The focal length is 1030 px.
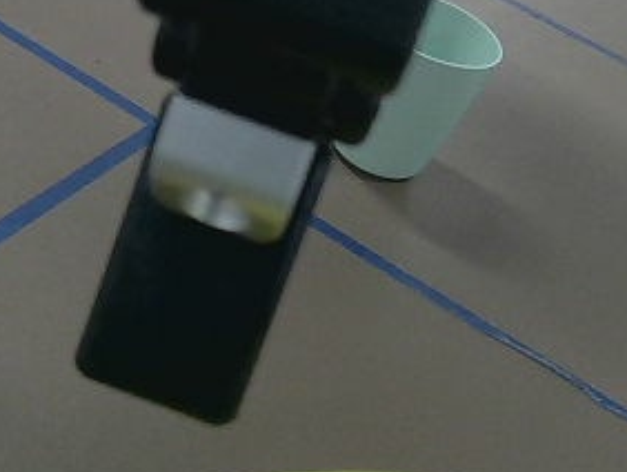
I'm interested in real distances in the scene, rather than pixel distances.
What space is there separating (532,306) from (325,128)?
443mm

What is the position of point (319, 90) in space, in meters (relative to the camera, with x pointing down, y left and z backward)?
(-0.015, -0.001, -0.107)

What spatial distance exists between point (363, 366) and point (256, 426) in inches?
2.66

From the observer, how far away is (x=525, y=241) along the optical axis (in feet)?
1.90

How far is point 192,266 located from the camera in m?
0.12

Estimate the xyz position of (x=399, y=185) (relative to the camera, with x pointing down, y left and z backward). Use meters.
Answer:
(-0.028, -0.047, -0.576)

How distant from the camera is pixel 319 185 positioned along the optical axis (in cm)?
11.2

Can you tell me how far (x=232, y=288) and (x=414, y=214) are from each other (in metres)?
0.45

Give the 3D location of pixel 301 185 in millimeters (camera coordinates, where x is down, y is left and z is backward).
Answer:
(-5, 1, -110)

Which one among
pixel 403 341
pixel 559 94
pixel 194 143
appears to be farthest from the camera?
pixel 559 94

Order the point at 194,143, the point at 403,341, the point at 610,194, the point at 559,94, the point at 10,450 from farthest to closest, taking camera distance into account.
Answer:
1. the point at 559,94
2. the point at 610,194
3. the point at 403,341
4. the point at 10,450
5. the point at 194,143

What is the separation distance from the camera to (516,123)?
0.68 m

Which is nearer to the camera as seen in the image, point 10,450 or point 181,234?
point 181,234

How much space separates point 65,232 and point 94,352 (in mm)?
344

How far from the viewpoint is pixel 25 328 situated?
0.40 meters

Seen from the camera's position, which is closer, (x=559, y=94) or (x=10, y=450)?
(x=10, y=450)

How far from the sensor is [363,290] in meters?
0.50

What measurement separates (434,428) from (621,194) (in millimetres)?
279

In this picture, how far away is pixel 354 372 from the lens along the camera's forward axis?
17.70 inches

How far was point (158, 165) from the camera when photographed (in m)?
0.11

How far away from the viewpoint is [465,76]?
52.5cm

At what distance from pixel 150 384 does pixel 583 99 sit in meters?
0.68
